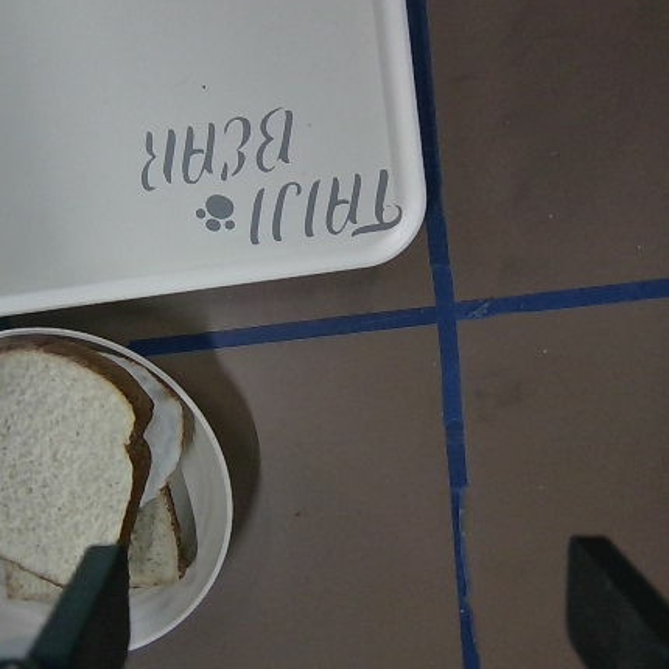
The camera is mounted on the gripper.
* **the bread located at [53, 465] lateral side relative to the gripper:** left
* **gripper advance needed to reach the bread located at [53, 465] (centimetres):** 21.8
